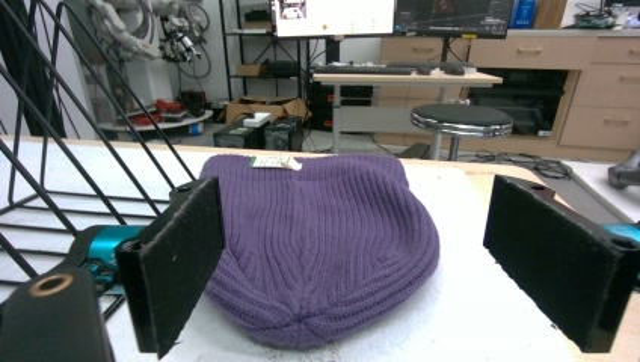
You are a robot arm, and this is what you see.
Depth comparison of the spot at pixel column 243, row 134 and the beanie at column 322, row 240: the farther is the spot at pixel column 243, row 134.
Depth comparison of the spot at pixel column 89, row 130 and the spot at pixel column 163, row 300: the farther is the spot at pixel column 89, row 130.
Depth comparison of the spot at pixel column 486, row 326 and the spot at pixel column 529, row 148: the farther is the spot at pixel column 529, row 148.
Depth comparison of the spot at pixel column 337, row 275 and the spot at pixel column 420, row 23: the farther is the spot at pixel column 420, row 23.
